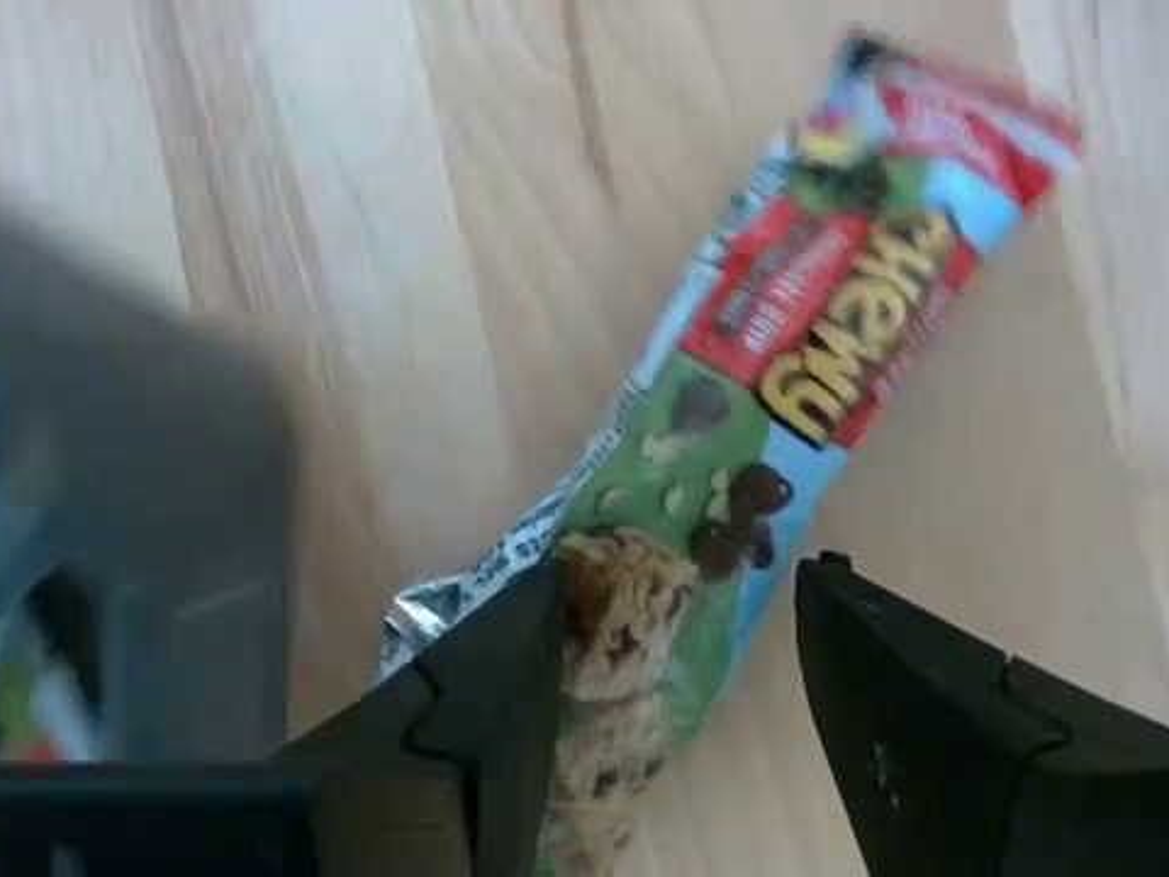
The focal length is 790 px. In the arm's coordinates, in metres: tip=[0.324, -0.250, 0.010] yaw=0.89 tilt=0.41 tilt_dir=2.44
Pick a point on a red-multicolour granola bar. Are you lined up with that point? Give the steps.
Red-multicolour granola bar: at (792, 417)
Going straight down, the gripper lands at: (673, 584)
Offset right in the picture ≈ 0.016 m
Offset up in the picture ≈ 0.022 m
Picture right, in the arm's axes = (cos(yaw), sin(yaw)) = (cos(0.89), sin(0.89)) = (0.629, 0.777)
Picture up, in the arm's axes = (-sin(yaw), cos(yaw)) = (-0.777, 0.629)
Move = offset right × picture right + offset up × picture up = 0.016 × (0.629, 0.777) + 0.022 × (-0.777, 0.629) = (-0.007, 0.026) m
New position = tip + move = (0.324, -0.250) + (-0.007, 0.026) = (0.317, -0.224) m
Length of the move = √((-0.007)² + 0.026²) = 0.027 m
Lined up (within 0.02 m)? 0.027 ≥ 0.02, so no
